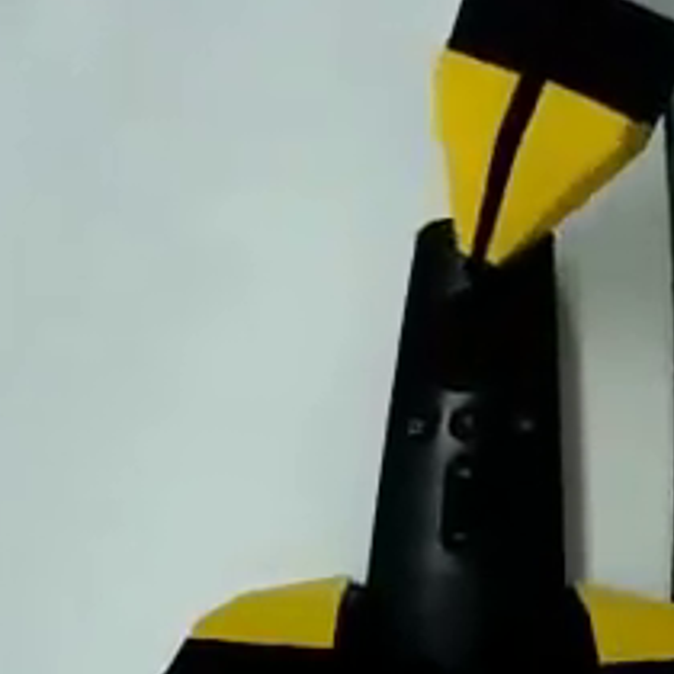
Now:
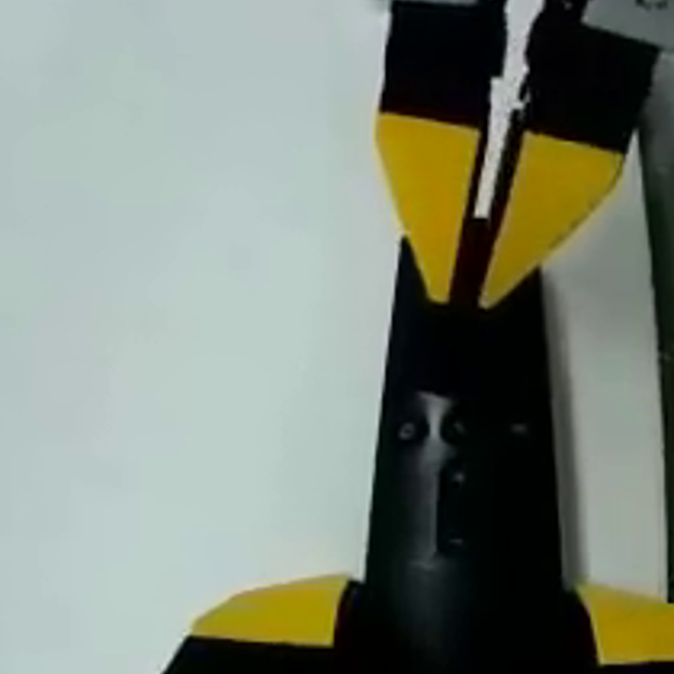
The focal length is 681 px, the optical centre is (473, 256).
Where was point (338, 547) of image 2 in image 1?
[343, 547]
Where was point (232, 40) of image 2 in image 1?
[266, 32]
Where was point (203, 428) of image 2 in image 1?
[222, 414]
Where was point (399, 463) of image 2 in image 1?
[406, 461]
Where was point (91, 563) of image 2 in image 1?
[104, 543]
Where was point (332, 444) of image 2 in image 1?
[348, 434]
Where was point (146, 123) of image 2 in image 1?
[177, 112]
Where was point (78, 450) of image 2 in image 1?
[97, 432]
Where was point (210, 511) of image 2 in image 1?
[224, 497]
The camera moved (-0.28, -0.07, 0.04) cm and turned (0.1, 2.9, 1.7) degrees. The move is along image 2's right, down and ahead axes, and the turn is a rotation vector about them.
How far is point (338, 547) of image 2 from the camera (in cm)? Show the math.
Same point in image 1: (343, 547)
Lens distortion: too large to triangulate
Depth by eye ≈ 13.7 cm
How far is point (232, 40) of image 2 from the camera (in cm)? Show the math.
Same point in image 1: (266, 32)
Lens distortion: too large to triangulate
Depth by eye ≈ 30.5 cm
